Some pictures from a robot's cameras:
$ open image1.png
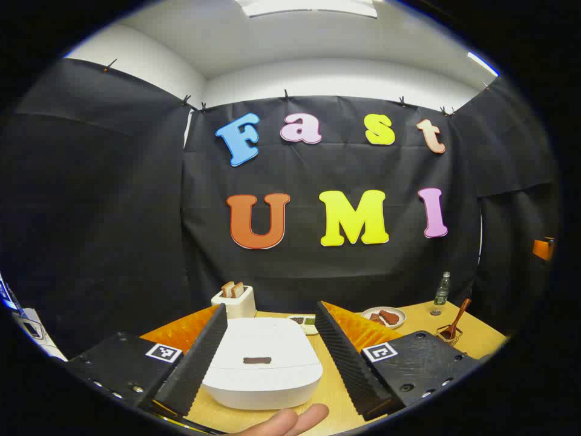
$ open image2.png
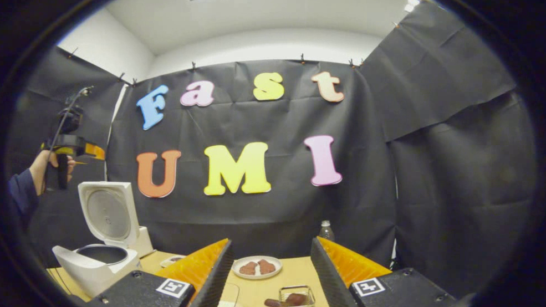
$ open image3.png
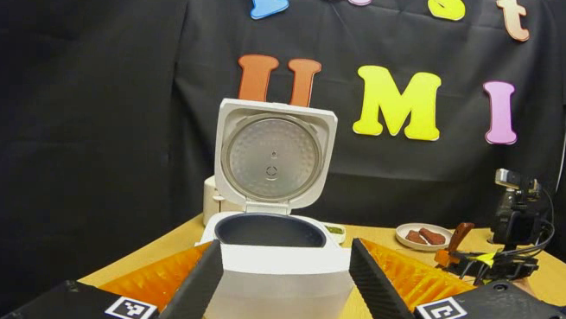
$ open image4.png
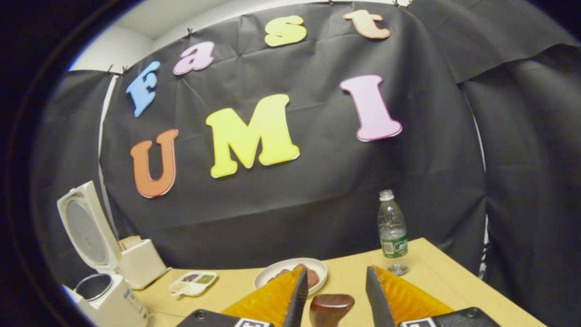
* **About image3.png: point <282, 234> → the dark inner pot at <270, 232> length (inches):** 0.9
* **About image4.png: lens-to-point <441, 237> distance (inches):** 22.8
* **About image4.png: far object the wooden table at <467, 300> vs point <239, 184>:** point <239, 184>
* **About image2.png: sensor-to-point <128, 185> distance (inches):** 15.0
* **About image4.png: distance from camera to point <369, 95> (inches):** 26.0
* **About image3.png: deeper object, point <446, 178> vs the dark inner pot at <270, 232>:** point <446, 178>
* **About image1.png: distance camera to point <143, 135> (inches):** 25.2
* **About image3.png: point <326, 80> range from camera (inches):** 39.0
